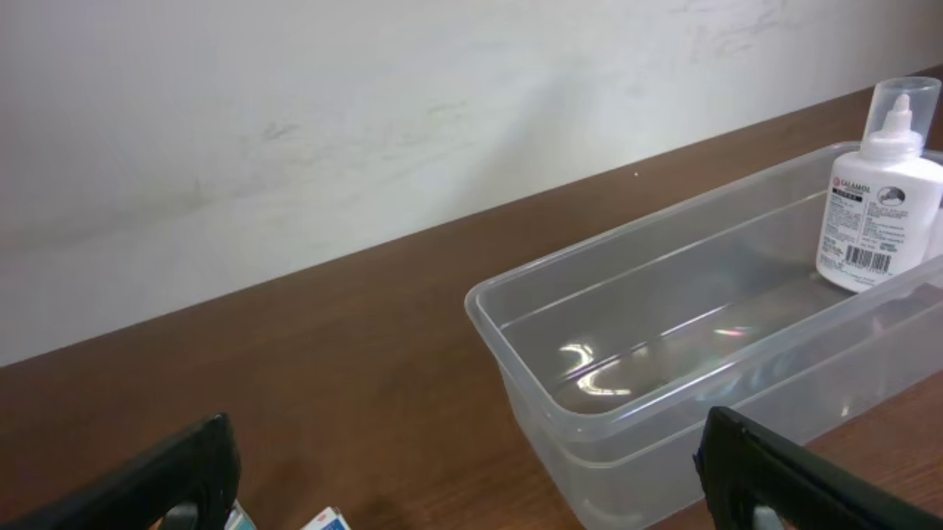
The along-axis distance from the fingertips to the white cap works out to 23.8 centimetres.
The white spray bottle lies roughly 35.3 centimetres from the fingertips.
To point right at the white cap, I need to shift 26.6 centimetres right and 3.8 centimetres up.
